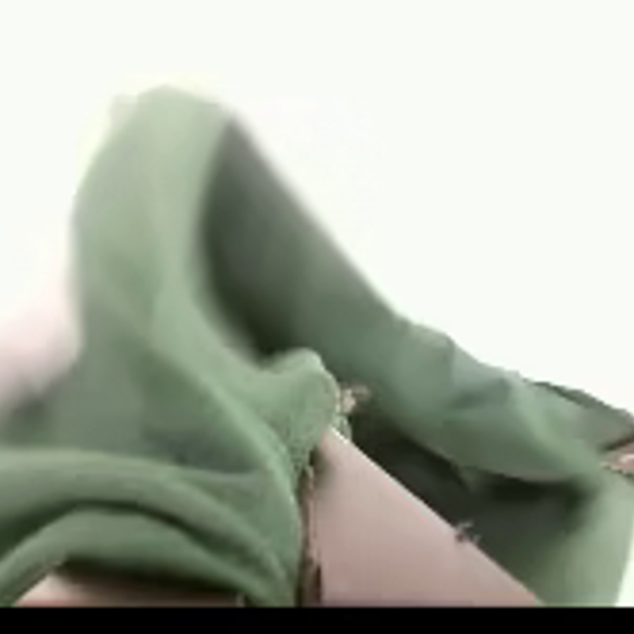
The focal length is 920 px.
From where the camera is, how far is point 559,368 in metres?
0.59

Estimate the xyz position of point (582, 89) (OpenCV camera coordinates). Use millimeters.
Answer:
(181, -155, 629)

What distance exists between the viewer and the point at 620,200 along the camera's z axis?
64.5 centimetres

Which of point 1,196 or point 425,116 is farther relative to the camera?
point 425,116

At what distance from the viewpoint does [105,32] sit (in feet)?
1.35

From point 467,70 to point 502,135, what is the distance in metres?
0.05

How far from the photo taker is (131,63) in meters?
0.42

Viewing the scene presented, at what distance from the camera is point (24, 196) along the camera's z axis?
1.252 ft

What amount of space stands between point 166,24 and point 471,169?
0.21 meters

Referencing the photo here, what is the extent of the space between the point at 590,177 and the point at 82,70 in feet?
1.20

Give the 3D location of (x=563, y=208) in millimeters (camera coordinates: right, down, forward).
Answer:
(162, -72, 606)

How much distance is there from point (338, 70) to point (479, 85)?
113mm

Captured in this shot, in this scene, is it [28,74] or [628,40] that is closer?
[28,74]

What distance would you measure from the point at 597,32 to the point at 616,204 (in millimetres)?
122

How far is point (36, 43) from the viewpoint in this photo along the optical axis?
1.282ft

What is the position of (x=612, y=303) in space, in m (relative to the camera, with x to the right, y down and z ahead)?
(0.201, -0.009, 0.628)

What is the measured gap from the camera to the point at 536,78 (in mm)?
599

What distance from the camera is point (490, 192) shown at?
1.845 feet

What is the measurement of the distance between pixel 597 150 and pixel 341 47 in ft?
0.75

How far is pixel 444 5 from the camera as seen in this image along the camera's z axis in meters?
0.55

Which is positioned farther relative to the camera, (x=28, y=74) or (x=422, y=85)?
(x=422, y=85)
